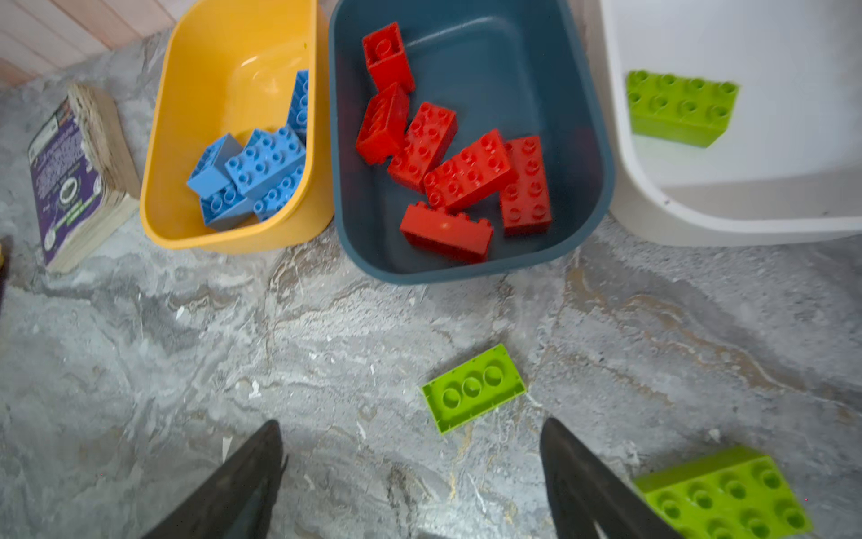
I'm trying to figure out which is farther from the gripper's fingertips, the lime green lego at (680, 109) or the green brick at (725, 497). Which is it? lime green lego
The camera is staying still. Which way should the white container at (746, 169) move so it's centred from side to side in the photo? left
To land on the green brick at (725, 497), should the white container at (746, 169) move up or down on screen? down
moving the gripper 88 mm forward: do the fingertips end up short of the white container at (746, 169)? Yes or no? yes
